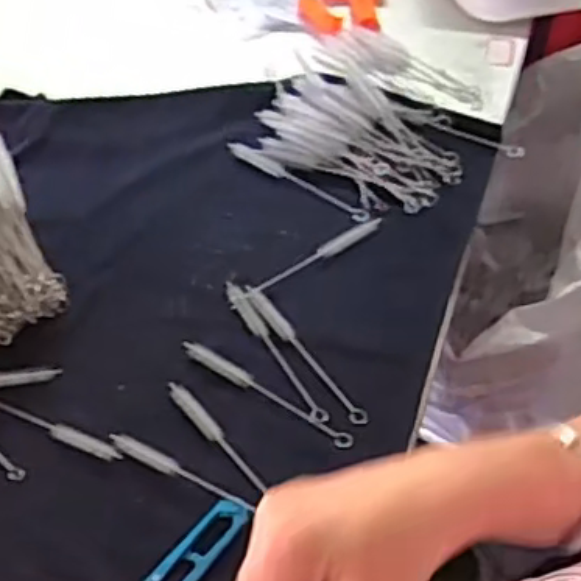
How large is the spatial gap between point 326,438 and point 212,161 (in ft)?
0.92

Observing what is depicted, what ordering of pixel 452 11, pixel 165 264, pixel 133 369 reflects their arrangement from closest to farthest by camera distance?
pixel 133 369 → pixel 165 264 → pixel 452 11

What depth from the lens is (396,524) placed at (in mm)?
361

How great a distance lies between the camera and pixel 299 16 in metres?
0.86

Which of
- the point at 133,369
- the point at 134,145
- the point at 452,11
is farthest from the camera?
the point at 452,11

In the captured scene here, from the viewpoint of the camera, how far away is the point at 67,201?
728 mm

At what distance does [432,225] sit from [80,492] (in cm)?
32.8

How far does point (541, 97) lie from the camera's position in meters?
0.99

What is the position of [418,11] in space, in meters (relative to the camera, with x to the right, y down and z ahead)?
(0.112, -0.242, 0.852)

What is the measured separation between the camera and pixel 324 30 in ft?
2.76

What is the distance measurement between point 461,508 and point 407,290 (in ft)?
0.96

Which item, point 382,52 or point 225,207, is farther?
point 382,52

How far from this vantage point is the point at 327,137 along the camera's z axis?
739 millimetres

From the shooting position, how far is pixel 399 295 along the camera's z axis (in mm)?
648

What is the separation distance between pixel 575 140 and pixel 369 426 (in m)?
0.66

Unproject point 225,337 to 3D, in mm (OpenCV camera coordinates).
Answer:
(-46, 33, 631)

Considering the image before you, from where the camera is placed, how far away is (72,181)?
74.1 cm

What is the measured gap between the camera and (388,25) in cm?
83.9

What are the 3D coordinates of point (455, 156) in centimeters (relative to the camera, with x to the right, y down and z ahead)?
(12.8, -10.2, 73.6)

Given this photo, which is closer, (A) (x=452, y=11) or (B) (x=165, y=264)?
(B) (x=165, y=264)

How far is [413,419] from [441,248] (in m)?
0.15

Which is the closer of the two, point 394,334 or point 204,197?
point 394,334

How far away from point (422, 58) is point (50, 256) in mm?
361
